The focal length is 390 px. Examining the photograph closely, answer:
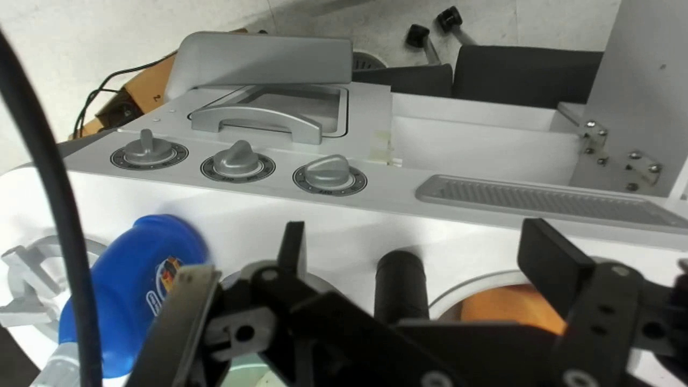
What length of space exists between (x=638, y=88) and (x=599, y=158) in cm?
8.6

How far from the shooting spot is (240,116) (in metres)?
0.37

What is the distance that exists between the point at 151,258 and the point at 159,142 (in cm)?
12.6

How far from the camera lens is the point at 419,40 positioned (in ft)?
3.30

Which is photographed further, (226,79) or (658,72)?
(226,79)

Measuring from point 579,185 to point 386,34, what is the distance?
2.339ft

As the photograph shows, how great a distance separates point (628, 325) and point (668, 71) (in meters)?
0.36

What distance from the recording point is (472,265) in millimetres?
271

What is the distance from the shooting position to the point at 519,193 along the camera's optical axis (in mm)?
303

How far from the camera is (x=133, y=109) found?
2.702 feet

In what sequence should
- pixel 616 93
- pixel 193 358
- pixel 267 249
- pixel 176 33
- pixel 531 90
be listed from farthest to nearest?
pixel 176 33 > pixel 531 90 > pixel 616 93 > pixel 267 249 > pixel 193 358

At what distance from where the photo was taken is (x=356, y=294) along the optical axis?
0.30 metres

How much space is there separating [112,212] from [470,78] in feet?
1.82

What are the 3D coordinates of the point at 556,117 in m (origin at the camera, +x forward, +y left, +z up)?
(0.568, -0.306, 0.111)

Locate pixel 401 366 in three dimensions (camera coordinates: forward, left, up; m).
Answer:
(0.075, -0.011, -0.033)

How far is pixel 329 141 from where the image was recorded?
14.99 inches

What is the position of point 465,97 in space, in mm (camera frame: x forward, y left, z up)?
(660, -204, 162)

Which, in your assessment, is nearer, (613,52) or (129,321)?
(129,321)

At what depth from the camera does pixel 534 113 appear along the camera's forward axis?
1.885ft

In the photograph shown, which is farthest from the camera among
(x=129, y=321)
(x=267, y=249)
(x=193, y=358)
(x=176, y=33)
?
(x=176, y=33)

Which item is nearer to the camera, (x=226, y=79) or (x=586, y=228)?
(x=586, y=228)

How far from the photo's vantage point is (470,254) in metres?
0.27

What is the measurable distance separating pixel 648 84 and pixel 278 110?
0.34 meters
